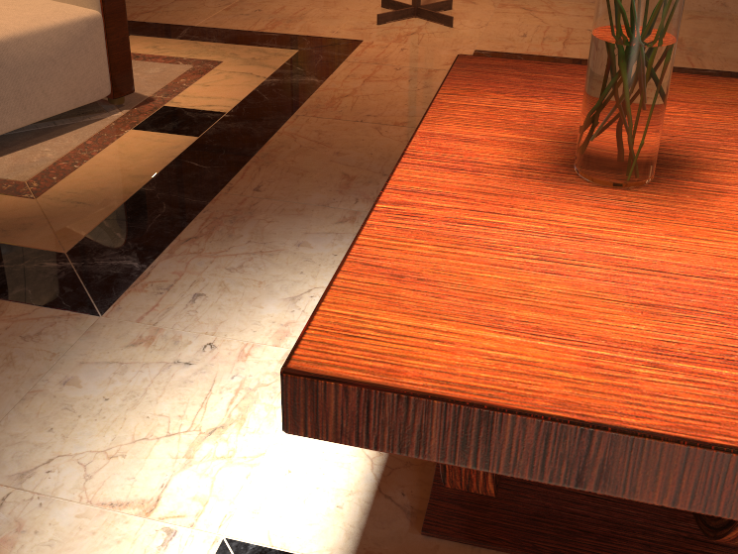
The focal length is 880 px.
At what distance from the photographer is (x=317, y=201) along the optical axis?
8.02 feet

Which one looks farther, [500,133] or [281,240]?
[281,240]

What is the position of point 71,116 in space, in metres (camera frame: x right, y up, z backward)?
(-1.03, 0.55, -2.98)

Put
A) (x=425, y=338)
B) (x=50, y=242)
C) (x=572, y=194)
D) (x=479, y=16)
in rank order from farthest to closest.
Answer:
(x=479, y=16)
(x=50, y=242)
(x=572, y=194)
(x=425, y=338)

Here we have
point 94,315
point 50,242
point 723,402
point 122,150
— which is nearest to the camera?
point 723,402

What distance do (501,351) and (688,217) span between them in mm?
441

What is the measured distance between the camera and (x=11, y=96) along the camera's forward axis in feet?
8.70

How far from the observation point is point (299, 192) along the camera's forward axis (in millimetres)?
2493

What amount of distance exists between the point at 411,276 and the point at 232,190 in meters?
1.51

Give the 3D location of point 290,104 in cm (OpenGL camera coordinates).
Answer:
(-28, 62, -312)

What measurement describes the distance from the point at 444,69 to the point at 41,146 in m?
1.60

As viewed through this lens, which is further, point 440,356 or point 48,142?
point 48,142

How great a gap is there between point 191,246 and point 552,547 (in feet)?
3.94

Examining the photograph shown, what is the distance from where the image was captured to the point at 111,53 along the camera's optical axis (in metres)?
2.94

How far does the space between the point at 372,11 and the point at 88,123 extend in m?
1.87

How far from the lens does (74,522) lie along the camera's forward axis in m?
1.44

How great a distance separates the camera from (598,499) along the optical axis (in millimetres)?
1454

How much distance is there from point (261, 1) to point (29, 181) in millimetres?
2277

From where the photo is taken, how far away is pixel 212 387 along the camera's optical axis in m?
1.74

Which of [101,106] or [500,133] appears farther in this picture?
[101,106]

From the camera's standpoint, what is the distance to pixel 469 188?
4.23 ft

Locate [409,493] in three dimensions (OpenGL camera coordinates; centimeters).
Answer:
(7, -36, -151)

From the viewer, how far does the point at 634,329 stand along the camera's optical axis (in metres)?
0.98
